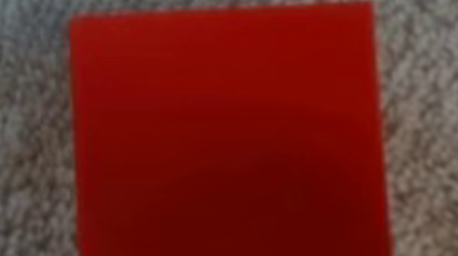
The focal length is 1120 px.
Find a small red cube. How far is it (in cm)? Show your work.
Position in the image: (231, 162)
Edges: (76, 174), (382, 158)
Apparent size = sqrt((382 - 76)**2 + (174 - 158)**2) = 306 px
Physical size ~ 3.8 cm
Depth = focal length * physical size / apparent size = 1120 * 3.8 / 306 = 13.9 cm
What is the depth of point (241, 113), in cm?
13.9
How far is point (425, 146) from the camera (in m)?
0.175
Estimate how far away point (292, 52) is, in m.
0.140
